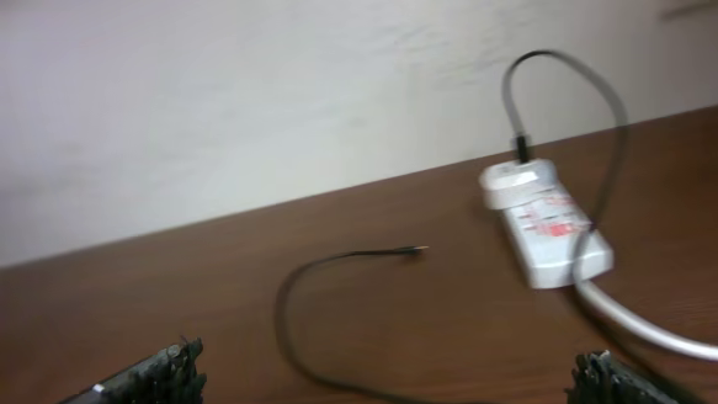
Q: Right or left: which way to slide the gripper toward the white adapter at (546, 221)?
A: right
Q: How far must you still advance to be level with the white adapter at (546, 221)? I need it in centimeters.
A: 27.1
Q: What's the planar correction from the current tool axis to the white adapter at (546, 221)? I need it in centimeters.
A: 14.5 right, then 8.5 down
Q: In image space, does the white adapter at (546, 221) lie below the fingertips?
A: no
